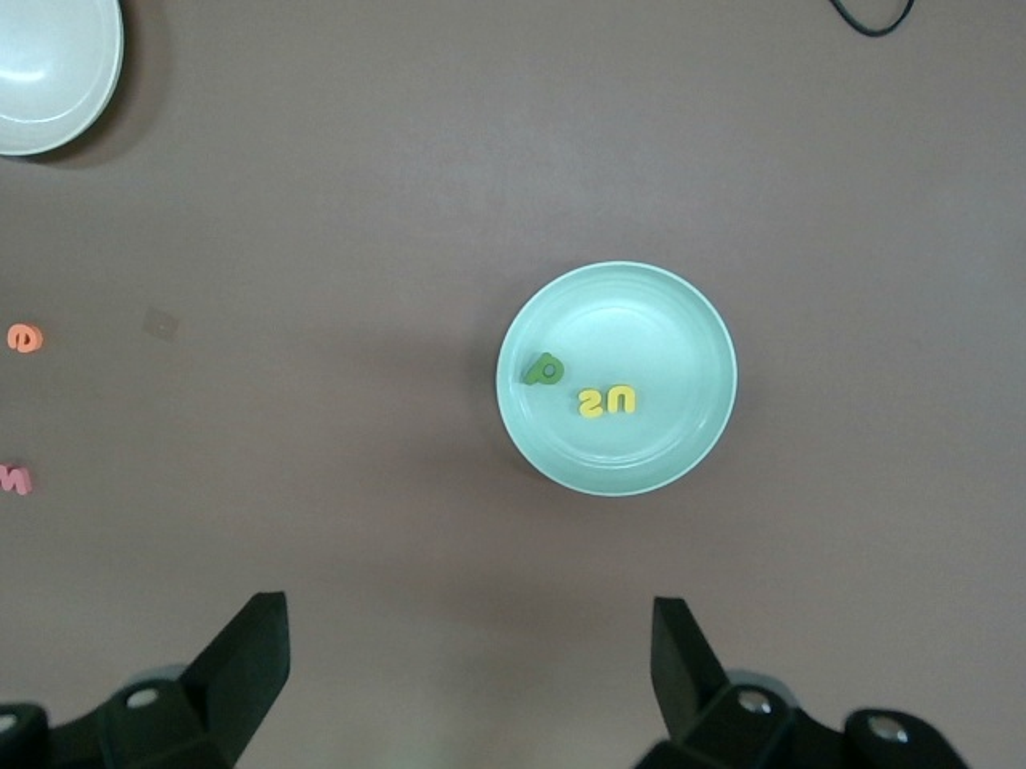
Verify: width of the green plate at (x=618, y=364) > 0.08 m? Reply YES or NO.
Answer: YES
